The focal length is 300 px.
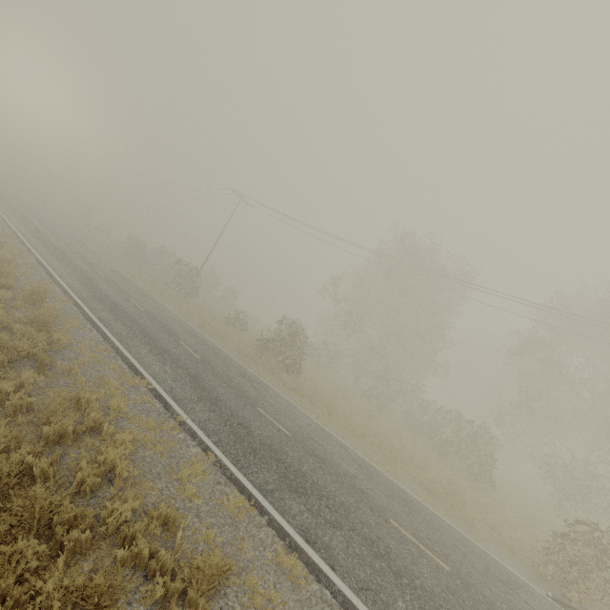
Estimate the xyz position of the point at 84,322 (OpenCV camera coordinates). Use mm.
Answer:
(-8907, 712, 12312)

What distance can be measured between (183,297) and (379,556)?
27880mm

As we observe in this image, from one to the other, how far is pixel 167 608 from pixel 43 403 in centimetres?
462

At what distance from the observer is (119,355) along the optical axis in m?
11.0

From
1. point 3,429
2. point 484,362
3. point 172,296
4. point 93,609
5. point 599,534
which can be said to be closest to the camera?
point 93,609

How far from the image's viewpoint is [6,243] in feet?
51.8

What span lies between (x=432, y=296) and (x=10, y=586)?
28411 mm

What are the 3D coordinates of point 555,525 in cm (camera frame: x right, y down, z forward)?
(1521, 1342, 1855)

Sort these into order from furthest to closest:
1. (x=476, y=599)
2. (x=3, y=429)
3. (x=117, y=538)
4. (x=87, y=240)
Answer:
1. (x=87, y=240)
2. (x=476, y=599)
3. (x=3, y=429)
4. (x=117, y=538)

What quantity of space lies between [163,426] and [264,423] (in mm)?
3809

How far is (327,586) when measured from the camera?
590 centimetres

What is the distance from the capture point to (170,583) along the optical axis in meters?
4.34

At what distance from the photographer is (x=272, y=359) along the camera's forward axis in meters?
21.9

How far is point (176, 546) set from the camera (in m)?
5.04

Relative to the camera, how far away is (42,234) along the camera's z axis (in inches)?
942

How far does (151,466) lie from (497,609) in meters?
9.04

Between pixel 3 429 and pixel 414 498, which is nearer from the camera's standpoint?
pixel 3 429

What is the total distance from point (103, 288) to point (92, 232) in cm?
3363

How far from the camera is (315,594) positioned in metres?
5.69

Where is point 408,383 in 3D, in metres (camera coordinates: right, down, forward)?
(9.22, 7.01, 27.20)

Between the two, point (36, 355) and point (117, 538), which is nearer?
point (117, 538)

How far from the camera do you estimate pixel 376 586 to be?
633 cm

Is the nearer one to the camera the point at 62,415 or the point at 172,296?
the point at 62,415
